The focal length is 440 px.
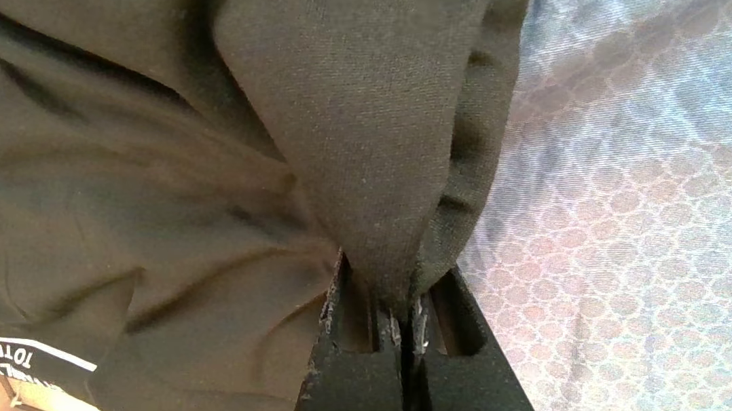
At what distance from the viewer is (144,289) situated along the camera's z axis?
14.1 cm

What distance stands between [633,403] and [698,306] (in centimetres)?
3.7

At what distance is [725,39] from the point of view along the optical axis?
8.5 centimetres

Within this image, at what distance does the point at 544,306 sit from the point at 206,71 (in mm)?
108

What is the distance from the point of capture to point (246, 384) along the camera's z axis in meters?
0.146

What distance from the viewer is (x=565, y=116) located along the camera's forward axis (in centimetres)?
9.9

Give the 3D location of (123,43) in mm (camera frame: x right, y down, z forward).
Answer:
(-57, -38, 102)

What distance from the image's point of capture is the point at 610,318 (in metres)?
0.120

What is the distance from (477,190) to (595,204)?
3.1 centimetres

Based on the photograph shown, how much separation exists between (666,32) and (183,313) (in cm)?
14.6

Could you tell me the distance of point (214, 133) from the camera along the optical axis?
0.111m

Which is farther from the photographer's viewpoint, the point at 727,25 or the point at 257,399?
the point at 257,399

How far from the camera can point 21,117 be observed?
126 mm

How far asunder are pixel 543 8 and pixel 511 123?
0.024m

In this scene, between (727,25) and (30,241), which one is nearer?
(727,25)

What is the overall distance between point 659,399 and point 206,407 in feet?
0.478

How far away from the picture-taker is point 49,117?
12.3 centimetres

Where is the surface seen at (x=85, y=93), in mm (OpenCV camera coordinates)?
(-77, -31, 119)

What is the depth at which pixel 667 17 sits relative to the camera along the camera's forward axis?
0.084m

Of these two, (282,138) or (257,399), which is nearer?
(282,138)

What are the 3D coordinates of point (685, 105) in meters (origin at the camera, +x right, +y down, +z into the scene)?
(0.066, -0.021, 0.092)
